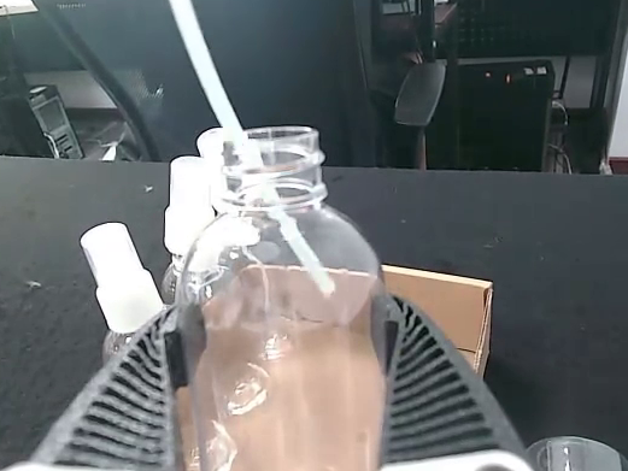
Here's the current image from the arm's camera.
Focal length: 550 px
### closer one? point (163, 102) / point (236, 33)
point (236, 33)

### Where along the depth axis is the box at pixel (450, 294), counting from the camera (cm)?
29.6

